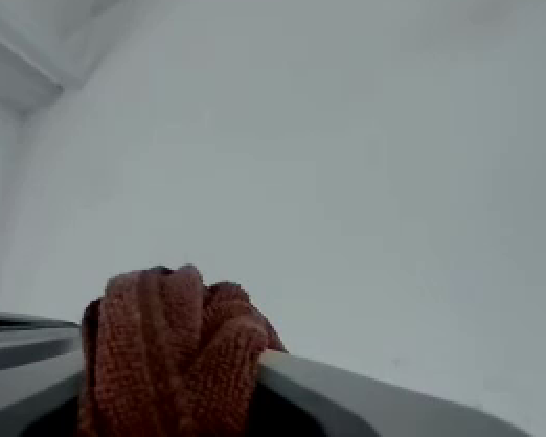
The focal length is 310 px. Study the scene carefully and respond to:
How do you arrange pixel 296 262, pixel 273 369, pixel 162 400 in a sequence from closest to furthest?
pixel 162 400 → pixel 273 369 → pixel 296 262

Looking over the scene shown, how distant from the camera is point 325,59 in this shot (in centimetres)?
74.2

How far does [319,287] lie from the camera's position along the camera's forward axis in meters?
0.611

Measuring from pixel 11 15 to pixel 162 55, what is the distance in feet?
2.035

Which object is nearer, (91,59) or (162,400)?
(162,400)

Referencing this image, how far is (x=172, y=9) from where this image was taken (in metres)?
1.046

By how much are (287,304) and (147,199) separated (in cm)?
46.5

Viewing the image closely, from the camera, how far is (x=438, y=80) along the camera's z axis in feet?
2.072

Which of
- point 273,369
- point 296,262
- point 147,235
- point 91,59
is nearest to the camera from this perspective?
point 273,369

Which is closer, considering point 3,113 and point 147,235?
point 147,235

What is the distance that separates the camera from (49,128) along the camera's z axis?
1.106 metres

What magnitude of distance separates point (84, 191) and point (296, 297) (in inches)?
29.79

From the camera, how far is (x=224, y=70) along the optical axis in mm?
847

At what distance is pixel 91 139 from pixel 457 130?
42.45 inches

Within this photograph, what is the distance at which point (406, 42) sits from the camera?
677mm

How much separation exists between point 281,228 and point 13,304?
99.9cm

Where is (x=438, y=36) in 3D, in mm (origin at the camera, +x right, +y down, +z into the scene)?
(396, -396, 653)

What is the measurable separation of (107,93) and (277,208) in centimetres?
83.8

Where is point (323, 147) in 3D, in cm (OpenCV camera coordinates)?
(11.1, -15.0, 68.5)

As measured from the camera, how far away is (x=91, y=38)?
1.224 m

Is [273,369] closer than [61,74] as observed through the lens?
Yes

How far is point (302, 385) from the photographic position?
0.083 metres

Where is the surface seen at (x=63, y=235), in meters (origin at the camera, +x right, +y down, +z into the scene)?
(-0.675, 0.067, 0.885)
